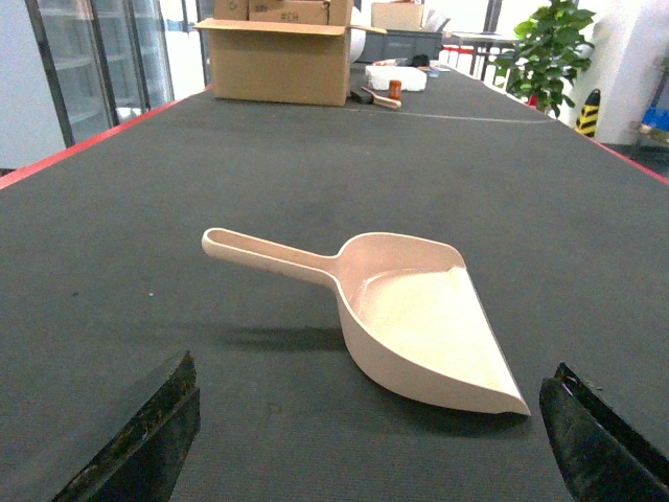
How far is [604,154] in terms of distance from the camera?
105.3 centimetres

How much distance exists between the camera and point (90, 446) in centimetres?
6.8

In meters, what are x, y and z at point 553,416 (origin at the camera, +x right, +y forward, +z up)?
(0.049, 0.098, -0.037)

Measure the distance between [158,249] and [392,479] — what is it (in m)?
0.411

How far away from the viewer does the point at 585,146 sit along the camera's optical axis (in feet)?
3.643

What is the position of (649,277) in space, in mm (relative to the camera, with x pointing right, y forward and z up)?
(392, 534, -23)

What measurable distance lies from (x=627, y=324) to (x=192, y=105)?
4.773 feet

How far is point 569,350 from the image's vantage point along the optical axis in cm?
40.7

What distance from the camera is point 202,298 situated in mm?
454

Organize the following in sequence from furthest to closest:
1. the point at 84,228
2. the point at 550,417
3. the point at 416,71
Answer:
the point at 416,71 > the point at 84,228 > the point at 550,417

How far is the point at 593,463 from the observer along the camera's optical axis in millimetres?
83

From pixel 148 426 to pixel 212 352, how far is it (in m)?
0.320

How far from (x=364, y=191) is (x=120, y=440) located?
71.7cm

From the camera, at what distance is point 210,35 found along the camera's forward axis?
130.8 cm

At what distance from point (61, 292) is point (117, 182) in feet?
1.179

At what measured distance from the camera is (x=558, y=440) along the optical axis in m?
0.096

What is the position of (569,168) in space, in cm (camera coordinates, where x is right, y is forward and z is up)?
(50.6, 93.9, 20.6)

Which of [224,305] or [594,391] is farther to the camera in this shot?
[224,305]

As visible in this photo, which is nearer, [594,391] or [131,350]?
[594,391]

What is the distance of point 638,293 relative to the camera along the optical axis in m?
0.500

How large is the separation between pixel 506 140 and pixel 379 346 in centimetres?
99.8

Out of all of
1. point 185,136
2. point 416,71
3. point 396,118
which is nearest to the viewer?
point 185,136

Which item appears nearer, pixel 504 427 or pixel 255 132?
pixel 504 427
